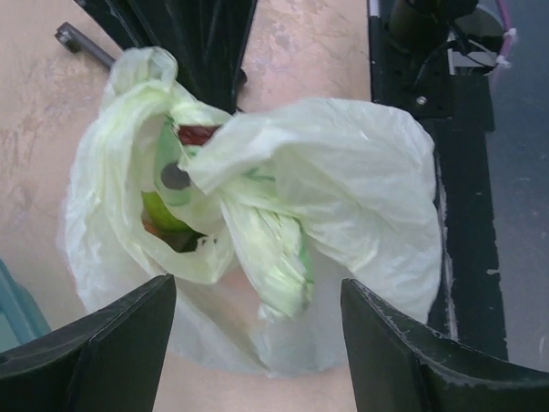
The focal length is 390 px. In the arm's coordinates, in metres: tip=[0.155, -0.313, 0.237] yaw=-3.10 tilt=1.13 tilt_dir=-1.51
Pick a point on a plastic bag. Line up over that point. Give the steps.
Plastic bag: at (340, 152)
Where the gripper would land: (256, 286)
Gap right in the picture ≈ 0.030 m
Gap up in the picture ≈ 0.041 m
Picture right, in the arm's axes = (cos(yaw), sin(yaw)) = (cos(-3.10), sin(-3.10)) = (-0.999, -0.042)
Picture up, in the arm's axes = (-sin(yaw), cos(yaw)) = (0.042, -0.999)
Move = gap right × picture right + gap up × picture up = 0.030 × (-0.999, -0.042) + 0.041 × (0.042, -0.999) = (-0.028, -0.042) m
Target = tip + move = (0.155, -0.313) + (-0.028, -0.042) = (0.127, -0.355) m
Length of the move = √((-0.028)² + (-0.042)²) = 0.050 m
Lined up before the move (within 0.02 m)? 0.050 ≥ 0.02, so no
